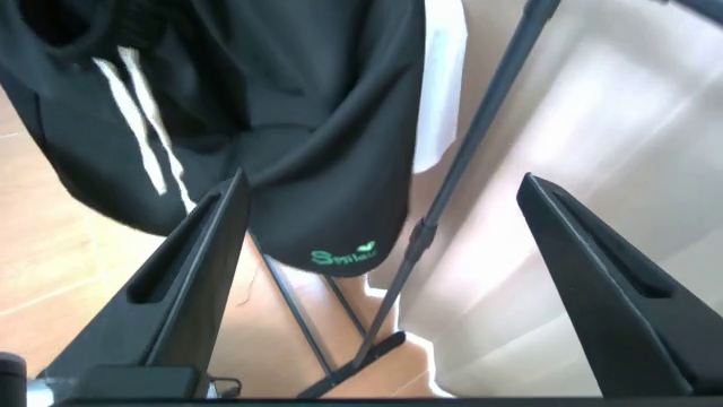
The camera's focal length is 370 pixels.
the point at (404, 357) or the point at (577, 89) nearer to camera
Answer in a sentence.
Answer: Of the point at (404, 357) and the point at (577, 89), the one in front from the camera's view is the point at (577, 89).
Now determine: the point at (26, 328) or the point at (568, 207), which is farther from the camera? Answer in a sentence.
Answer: When the point at (26, 328) and the point at (568, 207) are compared by camera distance, the farther is the point at (26, 328).
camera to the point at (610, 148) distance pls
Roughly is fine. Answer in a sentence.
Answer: In this image, the depth of the point at (610, 148) is roughly 46 cm.
